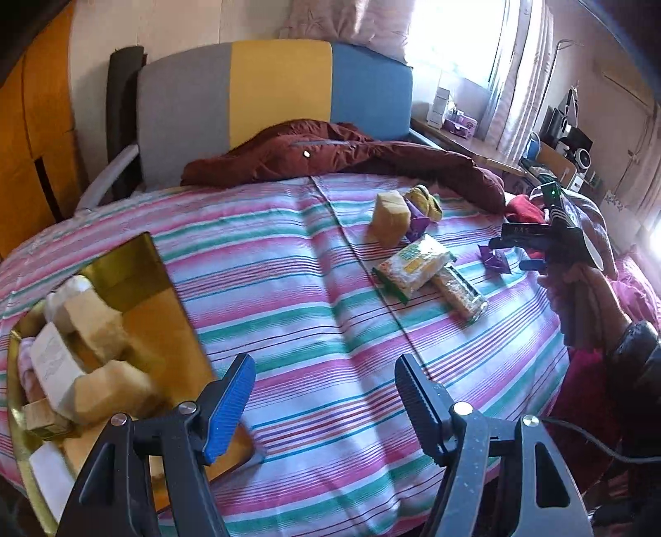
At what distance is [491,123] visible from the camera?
112.6 cm

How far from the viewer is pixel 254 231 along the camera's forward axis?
0.331m

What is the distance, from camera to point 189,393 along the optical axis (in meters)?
0.191

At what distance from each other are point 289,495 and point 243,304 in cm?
18.9

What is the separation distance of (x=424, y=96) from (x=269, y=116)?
0.944 metres

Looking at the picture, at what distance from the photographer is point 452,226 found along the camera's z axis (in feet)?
1.389

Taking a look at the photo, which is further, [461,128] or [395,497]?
[461,128]

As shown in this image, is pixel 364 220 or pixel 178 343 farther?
pixel 364 220

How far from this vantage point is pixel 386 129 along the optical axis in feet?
2.945

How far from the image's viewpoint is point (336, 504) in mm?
146

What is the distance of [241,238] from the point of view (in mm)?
322

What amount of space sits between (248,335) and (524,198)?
0.667m

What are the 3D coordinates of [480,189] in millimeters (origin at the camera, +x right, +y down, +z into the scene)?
(352, -224, 466)

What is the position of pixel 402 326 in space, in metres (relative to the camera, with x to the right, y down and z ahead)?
(0.082, 0.040, 0.259)

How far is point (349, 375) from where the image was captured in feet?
0.743

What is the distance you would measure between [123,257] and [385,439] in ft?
1.143

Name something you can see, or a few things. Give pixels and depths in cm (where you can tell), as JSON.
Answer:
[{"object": "slimmer clear packet", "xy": [463, 295]}, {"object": "dark red padded jacket", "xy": [331, 152], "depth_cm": 43.7}, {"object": "green label", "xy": [413, 268], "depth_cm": 28.3}, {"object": "gold-lined open box", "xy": [128, 264], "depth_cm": 25.0}, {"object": "white carton", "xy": [54, 364]}]

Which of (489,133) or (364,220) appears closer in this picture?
(364,220)
